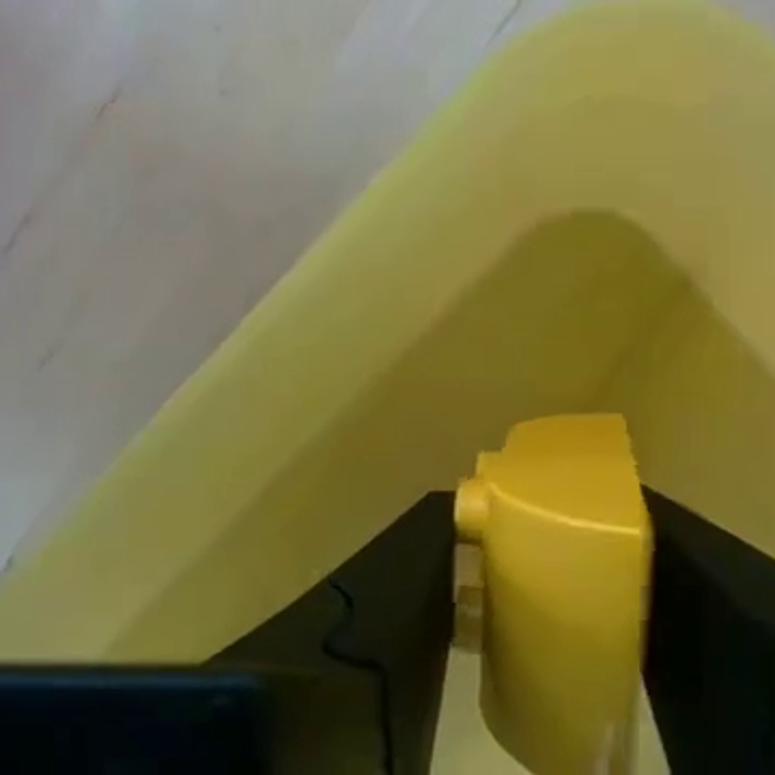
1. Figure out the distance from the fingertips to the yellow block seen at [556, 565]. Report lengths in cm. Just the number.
3.1
